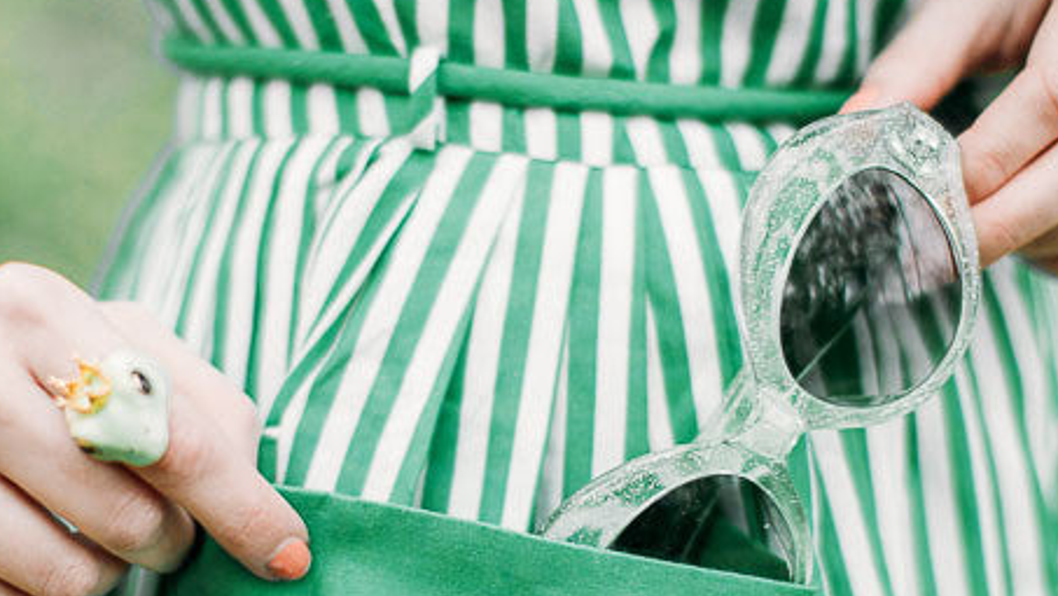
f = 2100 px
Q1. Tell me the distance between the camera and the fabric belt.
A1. 49.5 cm

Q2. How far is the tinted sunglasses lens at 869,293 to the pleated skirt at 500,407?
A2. 8.9 cm

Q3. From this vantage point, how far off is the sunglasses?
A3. 47.3 cm

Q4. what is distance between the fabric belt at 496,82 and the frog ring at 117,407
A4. 13.3 cm

